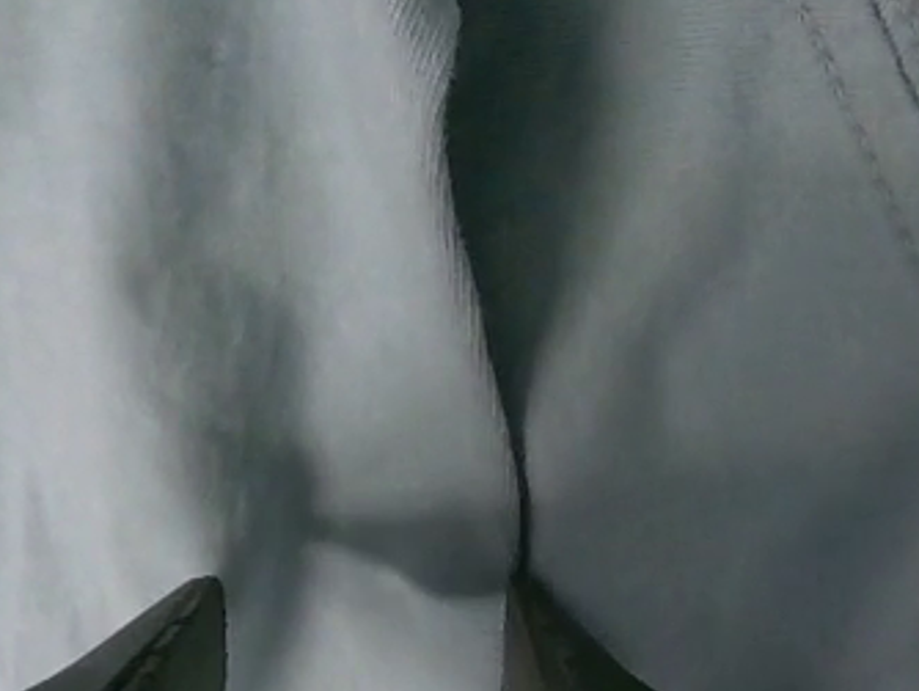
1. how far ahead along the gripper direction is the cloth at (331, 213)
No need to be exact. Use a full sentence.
Measured along the approach axis, the fingertips are short of the cloth at (331, 213) by 29 millimetres.
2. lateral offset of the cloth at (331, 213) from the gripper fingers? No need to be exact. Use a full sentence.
In the left-right direction, the cloth at (331, 213) is displaced from the claw by 3 millimetres left.
